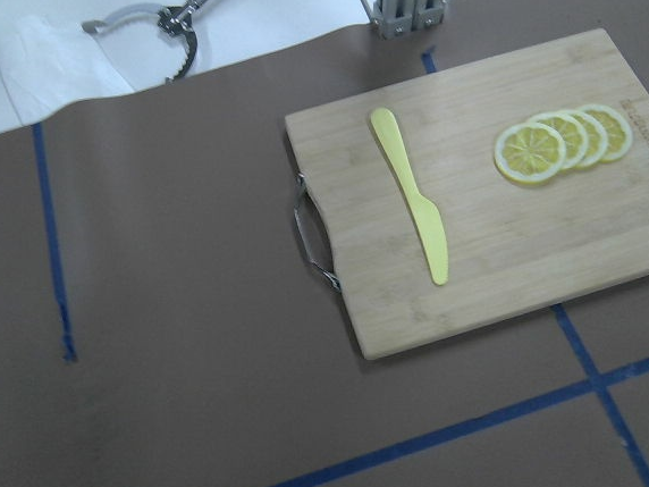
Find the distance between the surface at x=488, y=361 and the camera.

The depth is 42 centimeters.

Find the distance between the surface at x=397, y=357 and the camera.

The depth is 43 centimeters.

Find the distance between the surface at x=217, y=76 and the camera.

The depth is 55 centimeters.

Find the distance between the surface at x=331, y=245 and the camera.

The depth is 46 centimeters.

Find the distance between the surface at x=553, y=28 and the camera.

The depth is 55 centimeters.

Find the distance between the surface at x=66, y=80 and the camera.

The depth is 69 centimeters.

